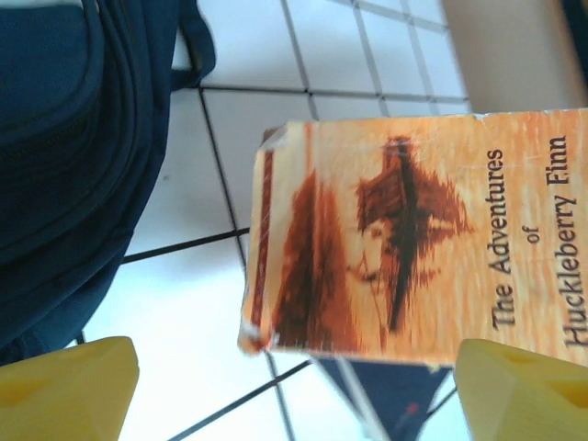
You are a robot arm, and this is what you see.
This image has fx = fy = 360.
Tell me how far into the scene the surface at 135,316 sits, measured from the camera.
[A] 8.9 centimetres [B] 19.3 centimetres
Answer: B
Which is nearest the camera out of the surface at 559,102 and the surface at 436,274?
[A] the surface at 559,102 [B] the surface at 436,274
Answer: B
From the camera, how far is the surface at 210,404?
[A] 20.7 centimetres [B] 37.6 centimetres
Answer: A
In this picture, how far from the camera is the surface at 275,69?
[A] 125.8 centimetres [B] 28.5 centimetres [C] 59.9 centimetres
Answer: B
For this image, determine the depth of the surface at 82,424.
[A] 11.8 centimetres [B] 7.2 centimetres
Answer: B
